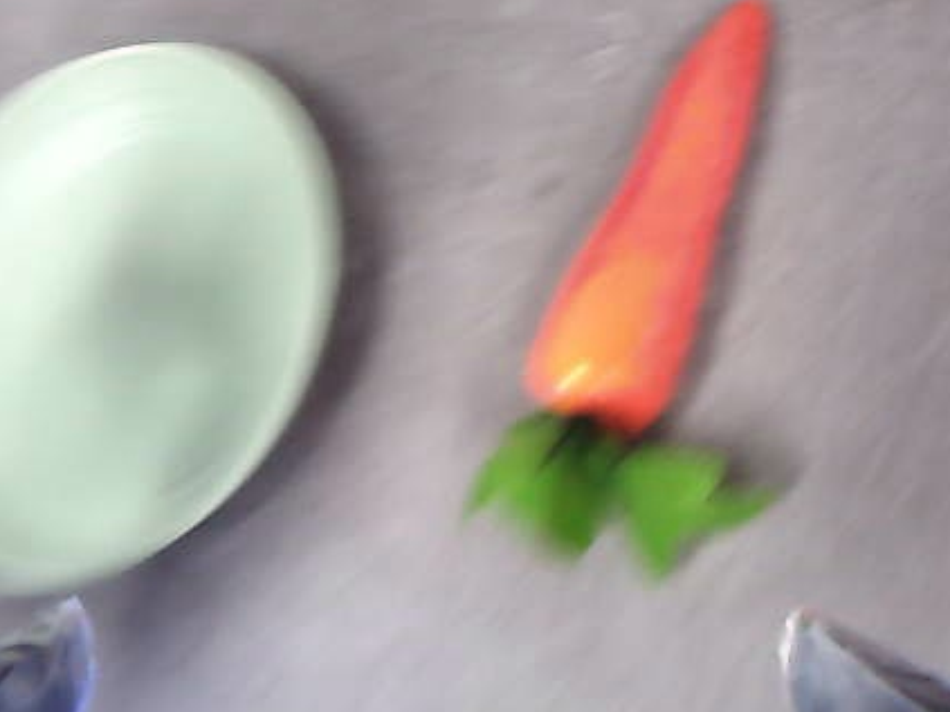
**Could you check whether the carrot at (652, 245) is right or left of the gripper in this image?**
right

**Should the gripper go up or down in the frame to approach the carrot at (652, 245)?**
up

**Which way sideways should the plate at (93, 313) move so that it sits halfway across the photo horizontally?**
right

